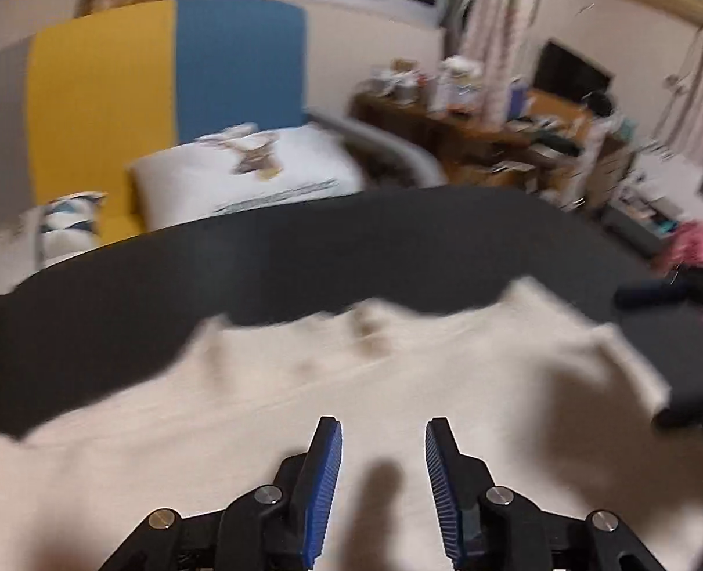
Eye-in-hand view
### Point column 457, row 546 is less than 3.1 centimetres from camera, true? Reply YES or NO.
NO

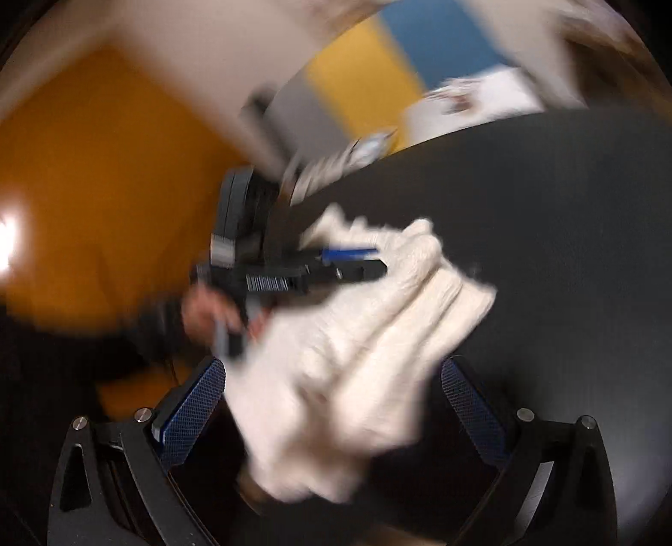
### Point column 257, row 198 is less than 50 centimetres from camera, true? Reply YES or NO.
YES

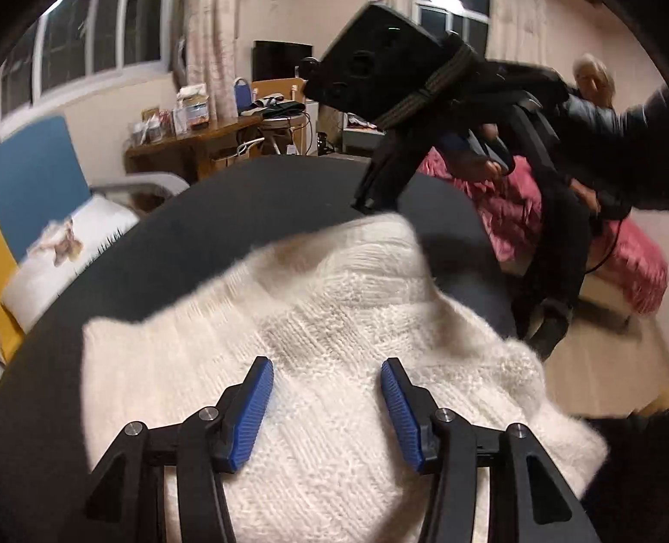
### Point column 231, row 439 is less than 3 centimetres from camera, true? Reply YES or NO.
NO

